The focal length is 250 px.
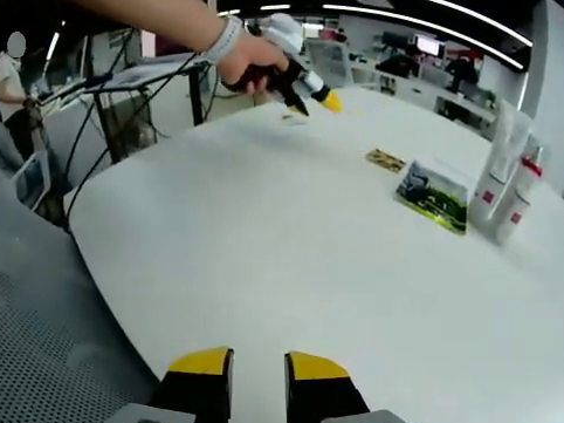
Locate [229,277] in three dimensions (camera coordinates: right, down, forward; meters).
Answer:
(-0.045, 0.056, 0.204)

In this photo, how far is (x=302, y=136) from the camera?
1.477 feet

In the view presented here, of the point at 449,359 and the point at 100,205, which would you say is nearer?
the point at 449,359

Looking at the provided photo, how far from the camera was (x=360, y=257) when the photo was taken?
230 millimetres

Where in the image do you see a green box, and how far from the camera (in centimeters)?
(433,193), 32.4 centimeters

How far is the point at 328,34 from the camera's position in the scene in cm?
444.6

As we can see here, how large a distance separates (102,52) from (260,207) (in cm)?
526.7

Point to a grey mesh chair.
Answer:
[11,329]

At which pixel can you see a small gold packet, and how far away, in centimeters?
(383, 161), 39.7 centimeters

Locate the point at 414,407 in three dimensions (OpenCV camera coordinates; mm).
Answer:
(103, 137, 119)

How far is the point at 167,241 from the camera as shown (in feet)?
0.756

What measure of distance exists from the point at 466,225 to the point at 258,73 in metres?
0.367

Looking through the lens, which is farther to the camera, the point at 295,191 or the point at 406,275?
the point at 295,191

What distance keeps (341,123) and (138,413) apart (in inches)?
22.65

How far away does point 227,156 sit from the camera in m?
0.374

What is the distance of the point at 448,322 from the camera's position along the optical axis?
0.173 meters

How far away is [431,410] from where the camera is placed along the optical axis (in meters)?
0.114

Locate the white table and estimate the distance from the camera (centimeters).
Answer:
(314, 259), 22.5 centimeters

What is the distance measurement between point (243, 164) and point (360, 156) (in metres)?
0.197

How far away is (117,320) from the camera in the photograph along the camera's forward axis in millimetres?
157

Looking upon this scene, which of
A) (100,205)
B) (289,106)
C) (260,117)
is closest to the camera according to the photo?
(100,205)
